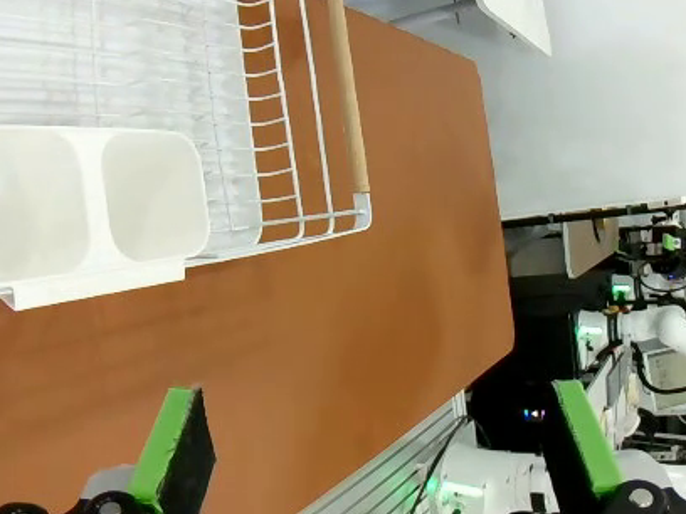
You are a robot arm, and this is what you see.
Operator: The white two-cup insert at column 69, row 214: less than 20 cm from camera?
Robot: no
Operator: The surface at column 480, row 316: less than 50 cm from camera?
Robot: no
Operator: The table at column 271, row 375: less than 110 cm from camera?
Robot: yes
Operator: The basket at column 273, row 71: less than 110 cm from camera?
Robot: yes
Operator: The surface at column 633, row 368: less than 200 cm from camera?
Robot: no
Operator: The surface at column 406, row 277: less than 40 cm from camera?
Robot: no
